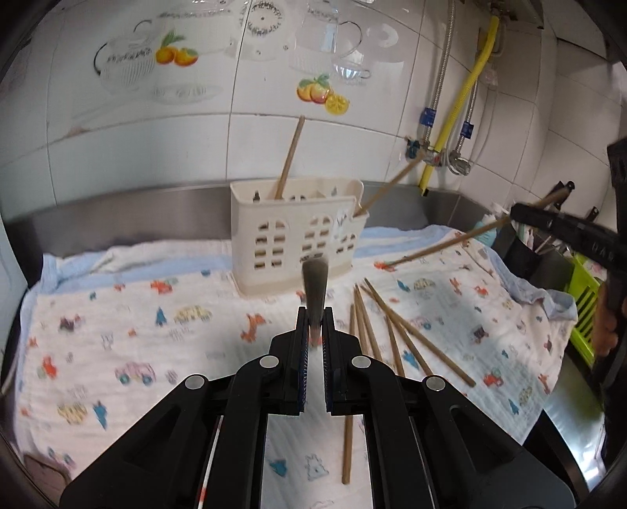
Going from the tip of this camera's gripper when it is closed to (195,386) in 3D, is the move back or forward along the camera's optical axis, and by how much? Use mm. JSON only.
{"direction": "back", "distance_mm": 71}

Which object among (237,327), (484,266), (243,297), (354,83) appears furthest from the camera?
(484,266)

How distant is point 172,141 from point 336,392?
1.231 feet

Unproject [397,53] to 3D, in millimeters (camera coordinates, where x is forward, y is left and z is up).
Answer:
(325, -158, 387)

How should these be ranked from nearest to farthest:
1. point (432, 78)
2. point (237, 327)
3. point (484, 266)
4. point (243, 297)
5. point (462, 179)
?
point (237, 327), point (243, 297), point (432, 78), point (484, 266), point (462, 179)

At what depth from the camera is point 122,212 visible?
280 mm

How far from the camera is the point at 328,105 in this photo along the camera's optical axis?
35.5 cm

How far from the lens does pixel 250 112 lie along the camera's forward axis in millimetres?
314

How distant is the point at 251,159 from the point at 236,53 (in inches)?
7.07

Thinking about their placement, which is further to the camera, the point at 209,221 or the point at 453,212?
the point at 453,212

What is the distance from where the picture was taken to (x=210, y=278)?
0.331m

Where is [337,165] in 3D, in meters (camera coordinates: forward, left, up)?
(0.436, -0.040, 0.166)

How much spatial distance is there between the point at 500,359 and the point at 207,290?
0.470 metres

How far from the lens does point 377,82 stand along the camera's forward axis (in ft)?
1.168

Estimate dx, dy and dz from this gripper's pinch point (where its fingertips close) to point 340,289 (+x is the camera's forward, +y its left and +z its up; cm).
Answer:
(23.5, -3.8, -2.0)

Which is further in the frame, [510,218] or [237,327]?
[237,327]

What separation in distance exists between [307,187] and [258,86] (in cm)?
17.8

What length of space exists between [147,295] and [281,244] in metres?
0.208

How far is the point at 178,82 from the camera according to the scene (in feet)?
0.770

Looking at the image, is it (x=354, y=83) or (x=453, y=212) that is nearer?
(x=354, y=83)

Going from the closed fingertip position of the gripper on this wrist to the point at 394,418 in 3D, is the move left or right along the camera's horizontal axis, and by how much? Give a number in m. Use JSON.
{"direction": "right", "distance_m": 0.020}

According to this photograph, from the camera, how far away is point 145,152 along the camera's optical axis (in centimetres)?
27.3

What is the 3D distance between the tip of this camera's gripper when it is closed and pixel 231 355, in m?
0.167

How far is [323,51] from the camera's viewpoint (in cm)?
28.8

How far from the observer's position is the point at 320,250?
331mm

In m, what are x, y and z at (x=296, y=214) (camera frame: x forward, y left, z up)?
(0.271, 0.022, 0.044)

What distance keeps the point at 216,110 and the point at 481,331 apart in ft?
1.825
